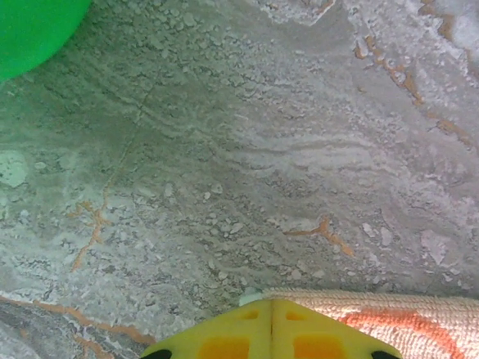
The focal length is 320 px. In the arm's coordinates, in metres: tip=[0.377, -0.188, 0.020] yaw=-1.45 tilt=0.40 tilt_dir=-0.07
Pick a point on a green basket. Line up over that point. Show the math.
Green basket: at (37, 28)
Spot straight below the gripper: (269, 312)
Gap right in the image: about -0.060 m
Gap up in the image: about 0.080 m
Image right, in the arm's axes = (cos(yaw), sin(yaw)) = (cos(-1.45), sin(-1.45)) = (0.121, -0.993)
Image up, in the arm's axes = (-sin(yaw), cos(yaw)) = (0.993, 0.121)
Move = gap right * image right + gap up * image up = -0.060 * (0.121, -0.993) + 0.080 * (0.993, 0.121) = (0.072, 0.069) m
Goal = tip + move = (0.377, -0.188) + (0.072, 0.069) = (0.449, -0.119) m
Distance to move = sqrt(0.072^2 + 0.069^2) = 0.100 m
Lined up already (within 0.02 m)? 0.100 >= 0.02, so no
